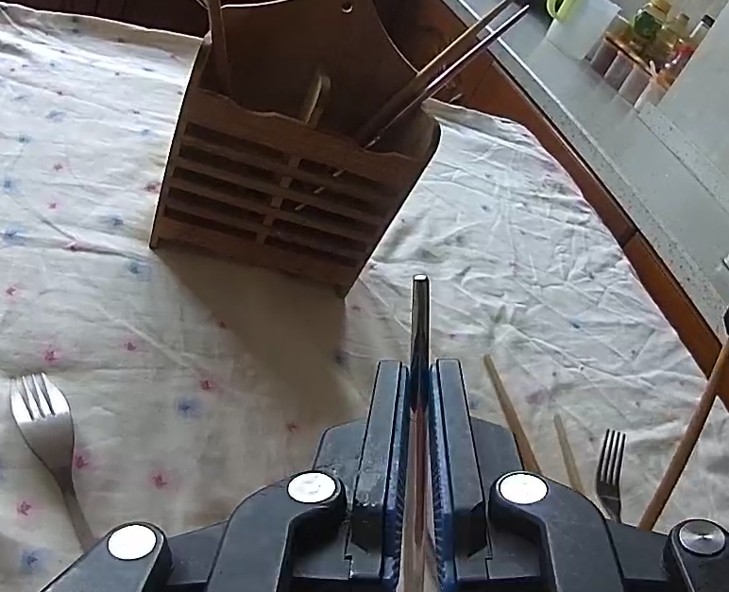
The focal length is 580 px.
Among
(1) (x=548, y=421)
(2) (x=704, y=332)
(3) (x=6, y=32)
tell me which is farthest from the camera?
(2) (x=704, y=332)

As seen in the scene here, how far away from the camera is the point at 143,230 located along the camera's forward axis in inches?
14.22

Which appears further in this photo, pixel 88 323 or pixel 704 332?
pixel 704 332

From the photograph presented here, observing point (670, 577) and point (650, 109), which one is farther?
point (650, 109)

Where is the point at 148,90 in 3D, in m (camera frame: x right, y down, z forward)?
(-0.194, -0.176, 0.468)

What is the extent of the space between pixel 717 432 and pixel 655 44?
1.089m

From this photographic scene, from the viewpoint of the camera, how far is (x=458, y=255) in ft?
1.642

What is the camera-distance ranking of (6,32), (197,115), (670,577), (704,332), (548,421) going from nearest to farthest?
(670,577), (197,115), (548,421), (6,32), (704,332)

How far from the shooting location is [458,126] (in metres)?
0.699

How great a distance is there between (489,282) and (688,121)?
0.729 metres

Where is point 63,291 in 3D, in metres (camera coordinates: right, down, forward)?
(-0.171, 0.001, 0.301)

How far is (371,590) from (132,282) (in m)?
0.300

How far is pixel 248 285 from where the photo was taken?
1.215 feet

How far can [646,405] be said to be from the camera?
461 mm

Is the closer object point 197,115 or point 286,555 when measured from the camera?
point 286,555

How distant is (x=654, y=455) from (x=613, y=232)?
38.5 cm

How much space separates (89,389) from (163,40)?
1.307ft

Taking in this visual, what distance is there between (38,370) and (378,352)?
211mm

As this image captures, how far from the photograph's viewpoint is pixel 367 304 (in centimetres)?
40.9

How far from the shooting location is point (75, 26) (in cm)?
48.0

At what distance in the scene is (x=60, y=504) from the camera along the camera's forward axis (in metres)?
0.225

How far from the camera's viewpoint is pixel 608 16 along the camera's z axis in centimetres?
110.7

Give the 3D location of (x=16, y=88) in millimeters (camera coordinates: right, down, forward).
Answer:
(-287, -158, 390)
